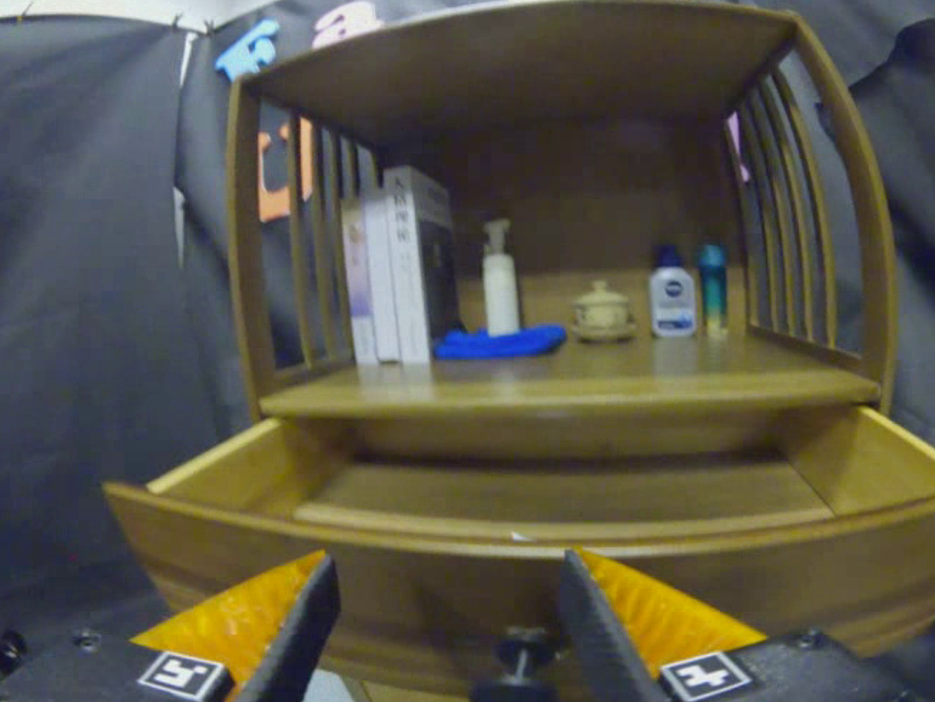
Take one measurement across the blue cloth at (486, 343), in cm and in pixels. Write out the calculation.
Physical span ≈ 15.4 cm
Edges: (435, 347), (565, 338)
Apparent span = √((565 - 435)² + (347 - 338)²) = 130 px
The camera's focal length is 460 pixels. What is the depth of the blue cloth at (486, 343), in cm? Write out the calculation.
Depth = focal length · physical span / apparent span = 460 · 15.4 / 130 = 54.5 cm
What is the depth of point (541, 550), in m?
0.157
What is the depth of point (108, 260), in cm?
83.5
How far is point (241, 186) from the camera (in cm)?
37.4
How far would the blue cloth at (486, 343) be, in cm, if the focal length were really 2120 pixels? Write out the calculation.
Depth = focal length · physical span / apparent span = 2120 · 15.4 / 130 = 251.1 cm
